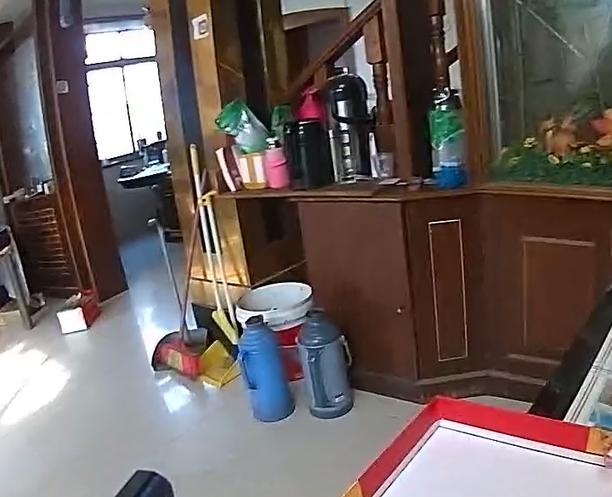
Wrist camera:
**Question:** What's the distance between the spot at (70, 14) and the red tray near (569, 441)?
**Answer:** Approximately 3.73 meters.

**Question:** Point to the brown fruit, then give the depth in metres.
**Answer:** I can't see the brown fruit here.

